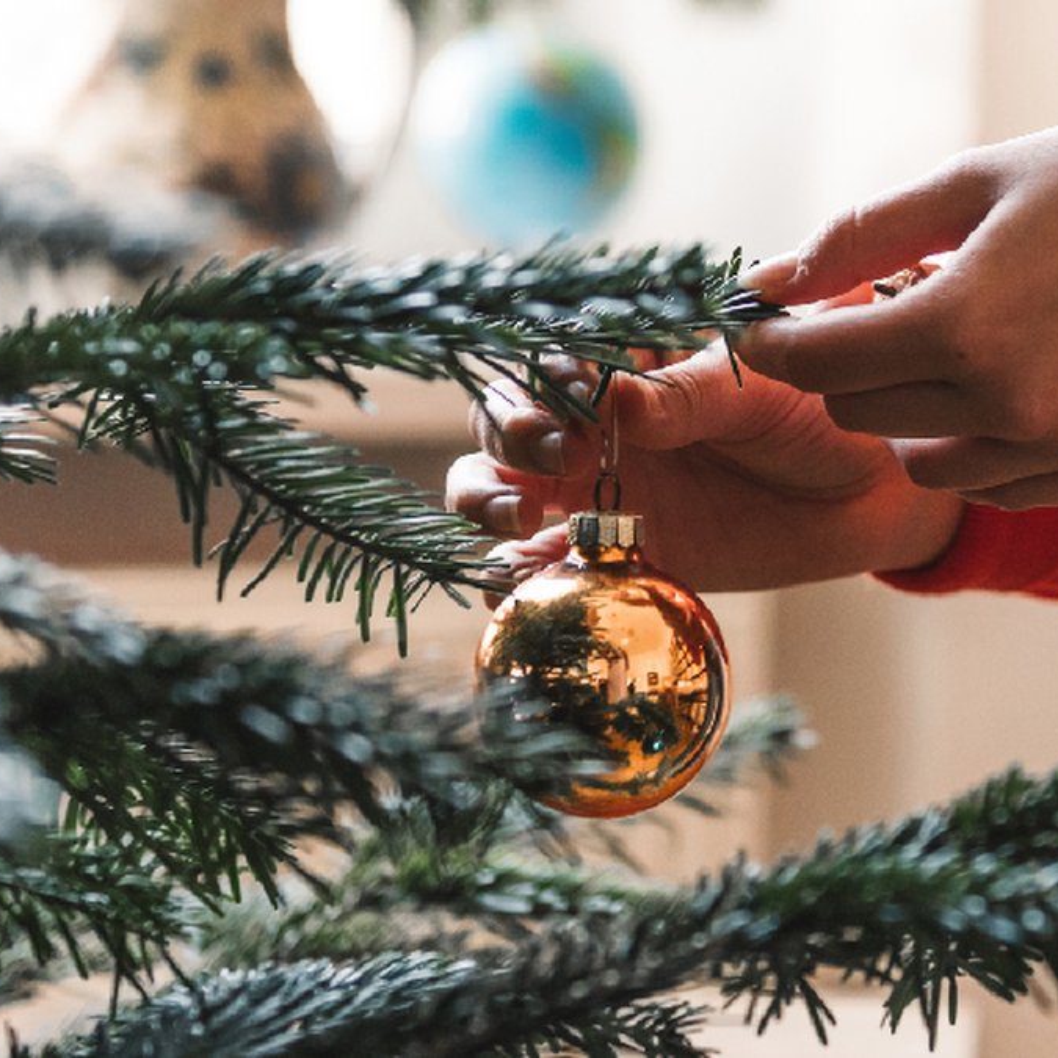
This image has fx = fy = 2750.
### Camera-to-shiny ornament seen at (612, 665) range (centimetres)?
About 71.2 centimeters

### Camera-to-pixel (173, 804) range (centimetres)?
About 60.6 centimeters

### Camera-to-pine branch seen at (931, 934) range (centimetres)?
About 62.2 centimeters

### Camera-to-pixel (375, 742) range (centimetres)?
About 55.9 centimeters

